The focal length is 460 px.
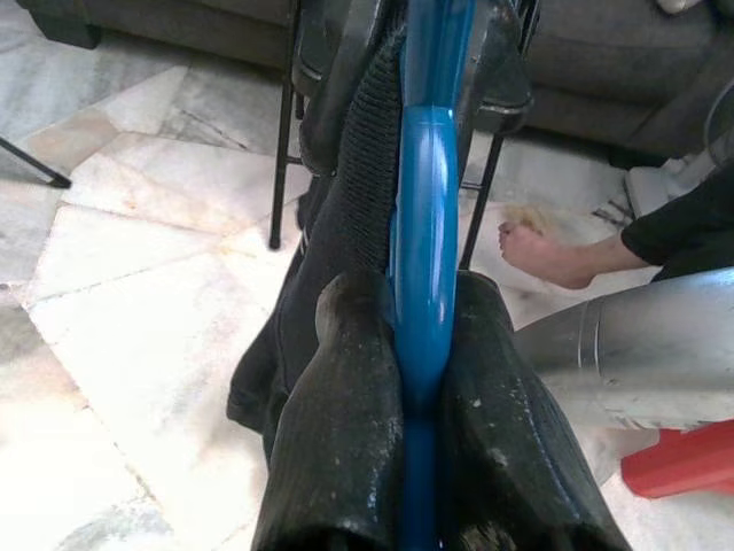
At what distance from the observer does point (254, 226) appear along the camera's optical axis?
962mm

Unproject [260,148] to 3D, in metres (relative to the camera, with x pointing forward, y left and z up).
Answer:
(1.081, 0.253, 0.311)

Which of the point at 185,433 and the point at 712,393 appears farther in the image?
the point at 185,433

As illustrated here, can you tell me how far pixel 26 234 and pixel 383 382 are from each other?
102.7cm

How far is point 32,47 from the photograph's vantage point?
1.114 meters

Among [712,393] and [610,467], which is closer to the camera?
[712,393]

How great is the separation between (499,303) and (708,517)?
106.7 centimetres

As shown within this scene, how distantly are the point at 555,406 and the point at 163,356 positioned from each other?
82.1cm

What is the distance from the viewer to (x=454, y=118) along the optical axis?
0.242 feet

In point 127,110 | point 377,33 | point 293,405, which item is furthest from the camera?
point 127,110

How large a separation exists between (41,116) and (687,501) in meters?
1.536

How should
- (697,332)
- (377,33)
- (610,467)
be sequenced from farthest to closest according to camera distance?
1. (610,467)
2. (697,332)
3. (377,33)

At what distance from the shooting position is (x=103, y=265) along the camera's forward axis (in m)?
0.851

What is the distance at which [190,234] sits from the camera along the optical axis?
3.026 ft

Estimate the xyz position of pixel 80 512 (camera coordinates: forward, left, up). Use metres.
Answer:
(0.640, 0.403, -0.324)

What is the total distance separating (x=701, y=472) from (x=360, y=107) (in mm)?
875

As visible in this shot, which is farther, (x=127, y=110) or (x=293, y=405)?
(x=127, y=110)

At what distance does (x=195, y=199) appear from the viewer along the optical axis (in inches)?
38.16

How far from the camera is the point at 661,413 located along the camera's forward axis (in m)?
0.310

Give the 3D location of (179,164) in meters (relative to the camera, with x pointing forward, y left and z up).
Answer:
(1.008, 0.416, 0.255)

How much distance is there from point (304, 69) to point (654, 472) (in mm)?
882

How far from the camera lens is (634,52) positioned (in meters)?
0.967

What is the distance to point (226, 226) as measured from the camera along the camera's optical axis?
94.9 centimetres
